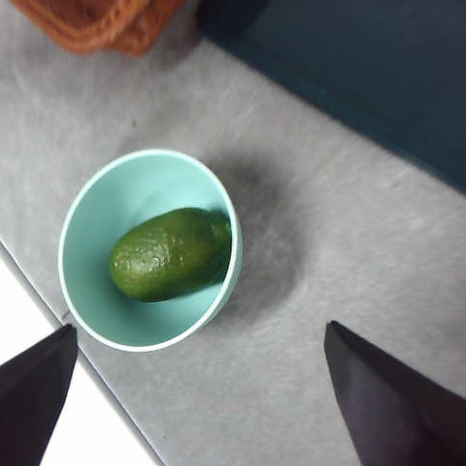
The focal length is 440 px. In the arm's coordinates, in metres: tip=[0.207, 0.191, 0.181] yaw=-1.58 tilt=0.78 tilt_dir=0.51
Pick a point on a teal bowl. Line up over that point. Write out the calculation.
Teal bowl: pixel (149, 183)
Where the gripper would land: (315, 349)
Offset right in the image ≈ -0.096 m
Offset up in the image ≈ 0.106 m
Image right, in the arm's axes = (cos(yaw), sin(yaw)) = (cos(-1.58), sin(-1.58)) = (-0.009, -1.000)
Image up, in the arm's axes = (-sin(yaw), cos(yaw)) = (1.000, -0.009)
Move = offset right × image right + offset up × image up = -0.096 × (-0.009, -1.000) + 0.106 × (1.000, -0.009) = (0.107, 0.095) m
New position = tip + move = (0.207, 0.191) + (0.107, 0.095) = (0.314, 0.286) m
Distance to move = √(0.107² + 0.095²) = 0.143 m
Already lined up (within 0.02 m)? 0.143 ≥ 0.02, so no
